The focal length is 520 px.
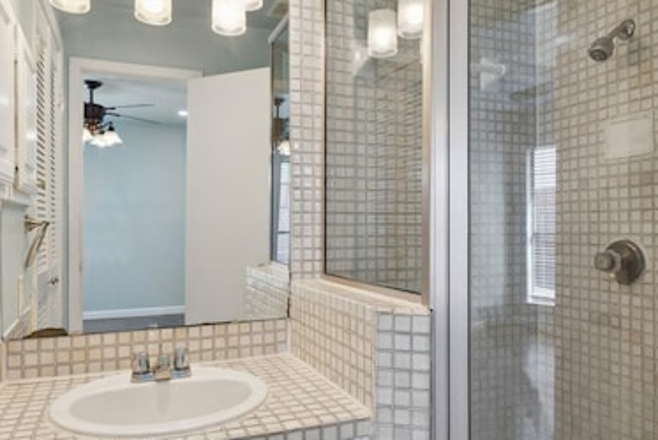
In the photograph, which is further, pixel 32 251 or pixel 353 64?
pixel 353 64

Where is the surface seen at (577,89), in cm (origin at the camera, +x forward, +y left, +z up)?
(151, -71, 37)

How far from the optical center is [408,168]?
53.5 inches

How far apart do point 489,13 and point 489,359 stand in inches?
34.0

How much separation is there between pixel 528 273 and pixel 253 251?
2.69 ft

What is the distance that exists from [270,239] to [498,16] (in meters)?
0.91

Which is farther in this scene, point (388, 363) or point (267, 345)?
point (267, 345)

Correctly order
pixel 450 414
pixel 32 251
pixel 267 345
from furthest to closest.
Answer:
1. pixel 267 345
2. pixel 32 251
3. pixel 450 414

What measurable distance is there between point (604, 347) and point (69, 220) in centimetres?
158

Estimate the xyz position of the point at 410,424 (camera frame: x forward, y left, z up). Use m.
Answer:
(1.16, -0.18, -0.46)

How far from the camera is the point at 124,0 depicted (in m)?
1.50

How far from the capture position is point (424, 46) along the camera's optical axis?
125 centimetres

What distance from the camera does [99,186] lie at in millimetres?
1483

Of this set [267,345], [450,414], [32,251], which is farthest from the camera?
[267,345]

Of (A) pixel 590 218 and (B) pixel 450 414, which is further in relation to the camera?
(A) pixel 590 218

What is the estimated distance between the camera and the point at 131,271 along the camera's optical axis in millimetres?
1514

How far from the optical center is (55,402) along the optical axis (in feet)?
3.95

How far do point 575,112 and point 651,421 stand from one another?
2.85 ft

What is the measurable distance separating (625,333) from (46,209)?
1.65 meters

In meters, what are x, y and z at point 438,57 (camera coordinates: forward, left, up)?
(1.21, -0.25, 0.37)

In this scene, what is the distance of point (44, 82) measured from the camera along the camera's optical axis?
4.74 ft

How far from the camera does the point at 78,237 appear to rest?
1.47 metres

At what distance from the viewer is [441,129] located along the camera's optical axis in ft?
3.96
